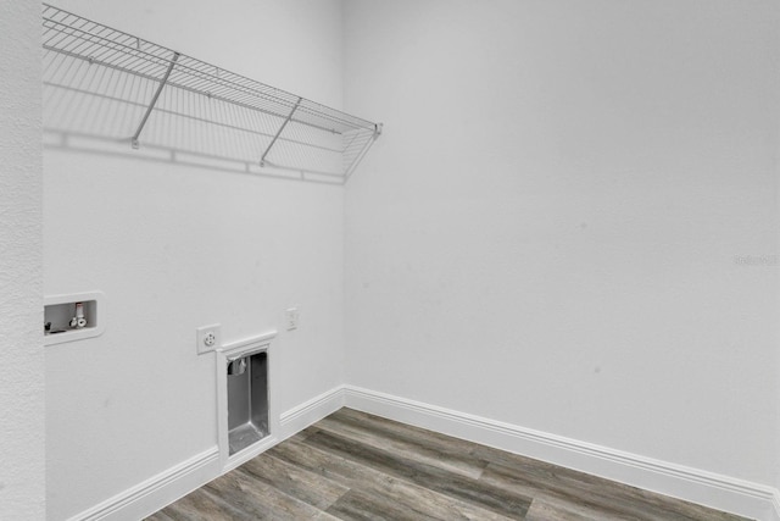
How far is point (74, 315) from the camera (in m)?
1.446
